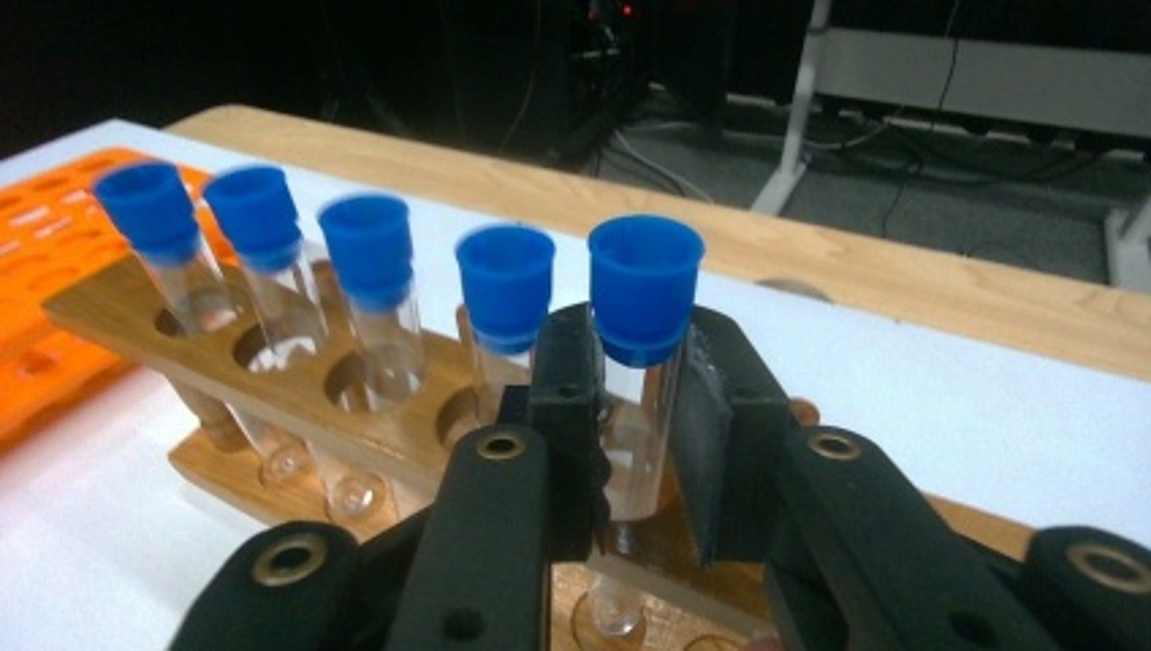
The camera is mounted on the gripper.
Input: Could you tell me how long the blue cap seen at (644, 248) is in the real world in inches?
Output: The actual length of the blue cap seen at (644, 248) is close to 0.7 inches.
Input: what depth is the blue cap seen at (644, 248) at
Give it in inches.
Output: Relative to the camera, the blue cap seen at (644, 248) sits at a depth of 2.9 inches.
Input: Not the length, the width: how wide is the blue cap seen at (644, 248) in inches?
Output: The true width of the blue cap seen at (644, 248) is 0.5 inches.
